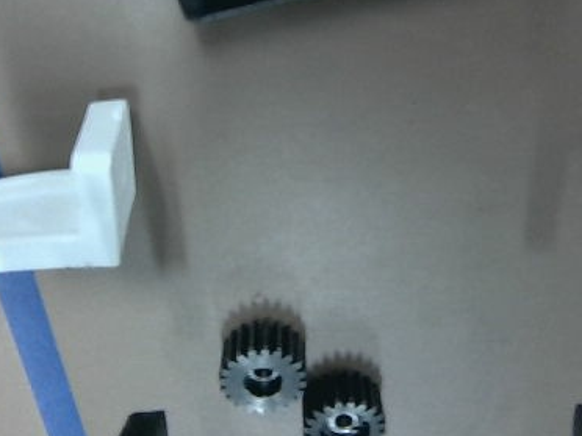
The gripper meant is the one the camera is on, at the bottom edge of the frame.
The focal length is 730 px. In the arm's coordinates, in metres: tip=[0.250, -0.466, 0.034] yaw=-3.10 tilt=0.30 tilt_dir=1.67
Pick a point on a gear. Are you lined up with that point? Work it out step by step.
Gear: pixel (263, 371)
Spot straight below the gripper: (357, 347)
Offset right in the image ≈ -0.024 m
Offset up in the image ≈ -0.002 m
Image right, in the arm's axes = (cos(yaw), sin(yaw)) = (cos(-3.10), sin(-3.10)) = (-0.999, -0.042)
Image up, in the arm's axes = (-sin(yaw), cos(yaw)) = (0.042, -0.999)
Move = offset right * image right + offset up * image up = -0.024 * (-0.999, -0.042) + (-0.002) * (0.042, -0.999) = (0.024, 0.003) m
Target = tip + move = (0.250, -0.466) + (0.024, 0.003) = (0.274, -0.463) m
Length of the move = sqrt(0.024^2 + 0.003^2) = 0.024 m
Lined up (within 0.02 m)? 0.024 >= 0.02, so no
